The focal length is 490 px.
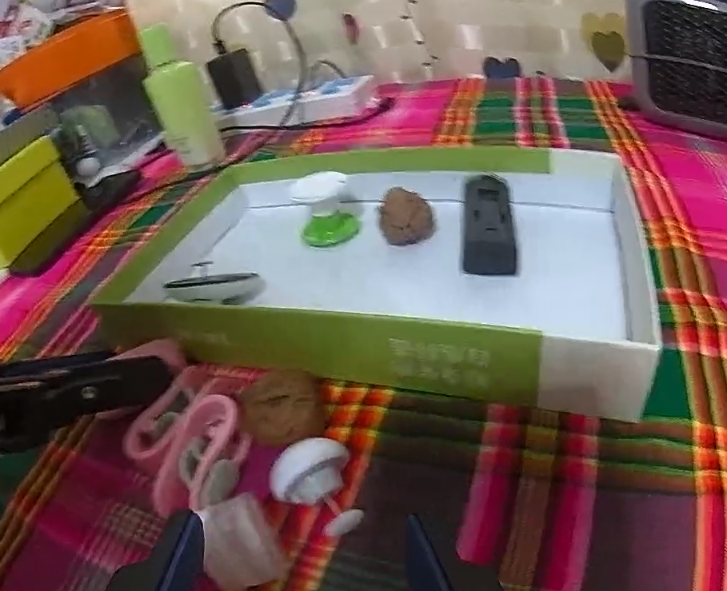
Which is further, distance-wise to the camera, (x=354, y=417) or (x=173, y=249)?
(x=173, y=249)

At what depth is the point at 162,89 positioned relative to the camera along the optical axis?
0.398 m

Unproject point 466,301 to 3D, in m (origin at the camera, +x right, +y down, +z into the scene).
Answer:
(0.045, 0.001, 0.212)

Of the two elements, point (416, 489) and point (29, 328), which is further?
point (29, 328)

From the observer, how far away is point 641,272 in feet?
0.533

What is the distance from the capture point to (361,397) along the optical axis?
179mm

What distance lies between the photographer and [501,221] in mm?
221

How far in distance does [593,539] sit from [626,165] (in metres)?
0.263

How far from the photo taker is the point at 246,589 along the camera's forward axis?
0.406 ft

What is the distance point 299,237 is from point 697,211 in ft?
0.788

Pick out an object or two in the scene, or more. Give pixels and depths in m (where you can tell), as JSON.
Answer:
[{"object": "green-sided white box", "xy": [581, 373], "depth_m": 0.142}, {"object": "small clear jar", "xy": [242, 541]}]

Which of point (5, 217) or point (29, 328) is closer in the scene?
point (29, 328)

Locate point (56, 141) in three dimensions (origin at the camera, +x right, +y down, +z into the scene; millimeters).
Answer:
(-431, -251, 597)

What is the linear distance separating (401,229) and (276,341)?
9.4 cm

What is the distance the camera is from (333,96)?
467 mm

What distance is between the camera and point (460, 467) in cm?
14.9

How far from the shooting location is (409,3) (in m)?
0.511

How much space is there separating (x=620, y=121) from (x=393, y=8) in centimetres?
30.1
